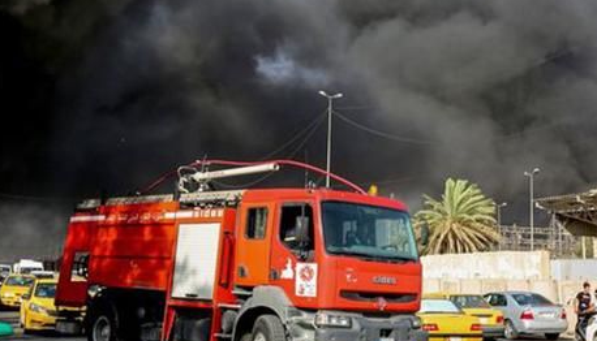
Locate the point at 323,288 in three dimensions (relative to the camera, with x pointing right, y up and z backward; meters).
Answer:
(0.33, -1.56, -9.91)

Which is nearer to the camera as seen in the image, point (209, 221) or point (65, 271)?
point (209, 221)

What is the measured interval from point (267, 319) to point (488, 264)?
1497 inches

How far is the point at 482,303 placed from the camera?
70.8 ft

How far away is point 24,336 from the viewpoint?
1826cm

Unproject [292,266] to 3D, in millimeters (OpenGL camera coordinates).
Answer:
(-85, -1327, -10334)

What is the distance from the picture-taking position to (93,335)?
13.6 meters

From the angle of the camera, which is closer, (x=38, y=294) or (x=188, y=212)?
(x=188, y=212)

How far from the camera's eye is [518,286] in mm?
31072

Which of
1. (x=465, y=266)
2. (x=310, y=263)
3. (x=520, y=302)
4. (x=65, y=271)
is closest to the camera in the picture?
(x=310, y=263)

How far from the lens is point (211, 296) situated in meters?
11.5

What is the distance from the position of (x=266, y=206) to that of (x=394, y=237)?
75.8 inches

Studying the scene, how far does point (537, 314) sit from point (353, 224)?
573 inches

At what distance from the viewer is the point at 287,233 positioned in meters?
10.7

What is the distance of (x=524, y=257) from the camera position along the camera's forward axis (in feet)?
145

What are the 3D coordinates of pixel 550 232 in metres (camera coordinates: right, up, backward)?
(25.65, -6.29, -77.49)

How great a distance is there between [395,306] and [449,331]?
20.8ft

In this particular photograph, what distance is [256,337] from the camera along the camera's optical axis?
10.5 metres

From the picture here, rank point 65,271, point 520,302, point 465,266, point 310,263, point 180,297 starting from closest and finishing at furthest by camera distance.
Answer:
point 310,263 → point 180,297 → point 65,271 → point 520,302 → point 465,266

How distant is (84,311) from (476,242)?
153 ft

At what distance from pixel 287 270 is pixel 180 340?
2.66m

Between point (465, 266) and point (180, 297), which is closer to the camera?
point (180, 297)

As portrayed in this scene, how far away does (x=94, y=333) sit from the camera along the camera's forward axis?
13581 millimetres
